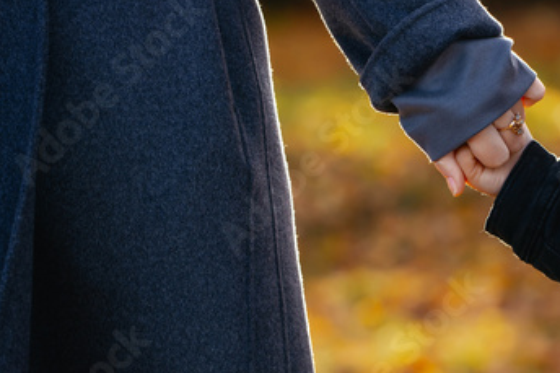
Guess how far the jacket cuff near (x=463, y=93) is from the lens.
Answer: Roughly 151.7 centimeters.
